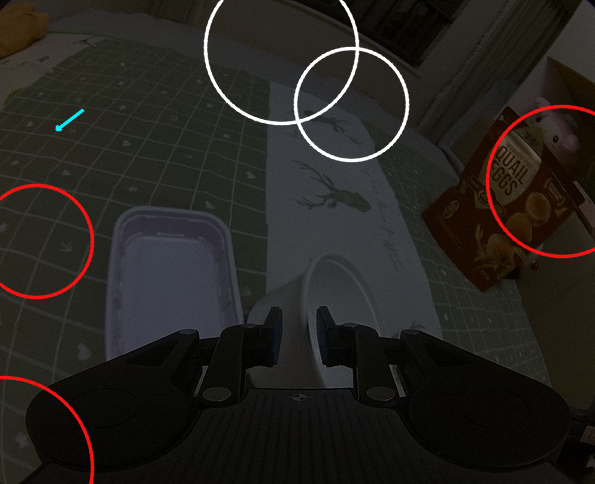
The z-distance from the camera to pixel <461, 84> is 141 cm.
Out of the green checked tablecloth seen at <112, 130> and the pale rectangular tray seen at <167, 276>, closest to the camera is the pale rectangular tray.
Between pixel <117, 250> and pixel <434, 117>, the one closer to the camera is pixel <117, 250>.
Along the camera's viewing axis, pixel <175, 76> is 47 cm out.
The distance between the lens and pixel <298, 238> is 35 cm.
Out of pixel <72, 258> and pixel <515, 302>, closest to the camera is pixel <72, 258>.
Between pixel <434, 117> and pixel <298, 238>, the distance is 183 cm.
